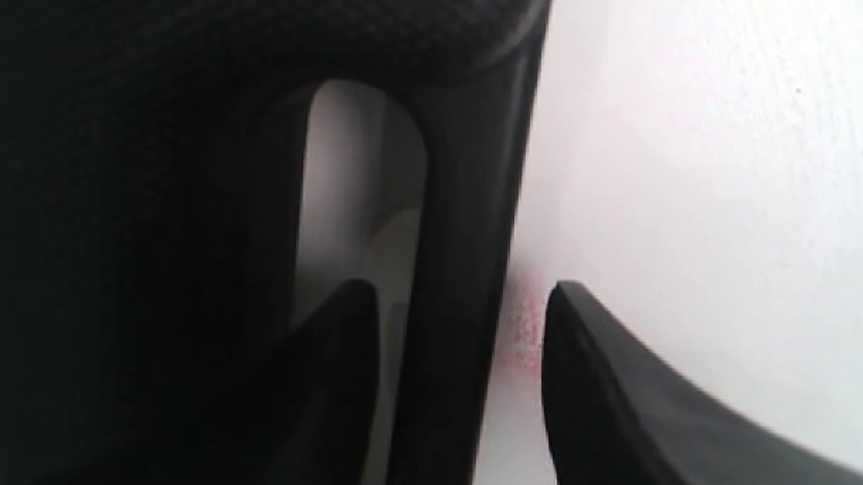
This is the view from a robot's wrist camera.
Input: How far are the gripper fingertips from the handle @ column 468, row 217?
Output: ~35 mm
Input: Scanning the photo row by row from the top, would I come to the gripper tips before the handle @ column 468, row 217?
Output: no
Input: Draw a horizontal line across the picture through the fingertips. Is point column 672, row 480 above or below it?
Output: below
